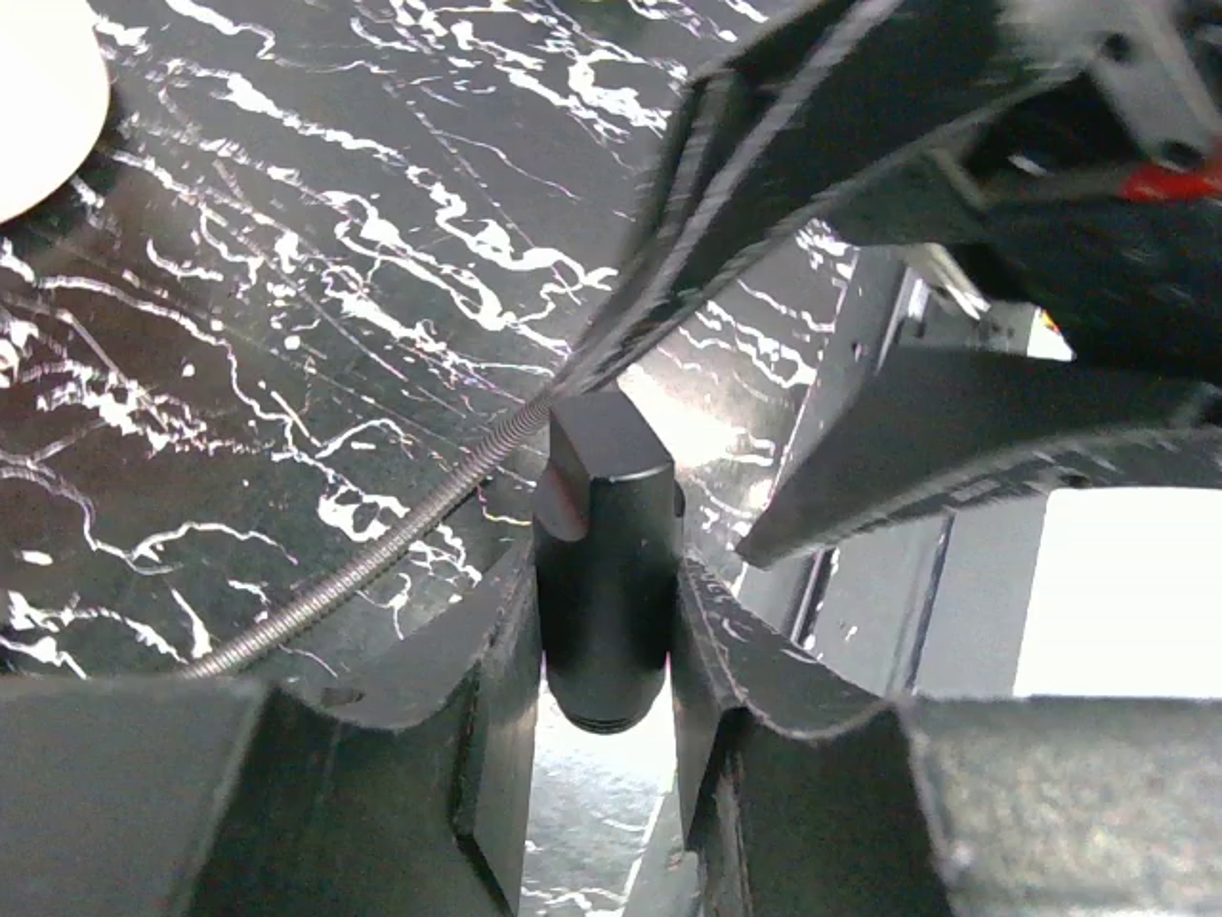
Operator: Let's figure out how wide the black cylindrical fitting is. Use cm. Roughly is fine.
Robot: 2 centimeters
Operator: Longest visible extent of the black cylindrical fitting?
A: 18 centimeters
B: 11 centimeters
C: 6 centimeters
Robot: C
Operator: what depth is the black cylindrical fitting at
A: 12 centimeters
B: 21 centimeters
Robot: A
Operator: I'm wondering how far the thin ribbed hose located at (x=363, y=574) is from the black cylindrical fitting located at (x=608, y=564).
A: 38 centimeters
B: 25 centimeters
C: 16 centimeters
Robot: B
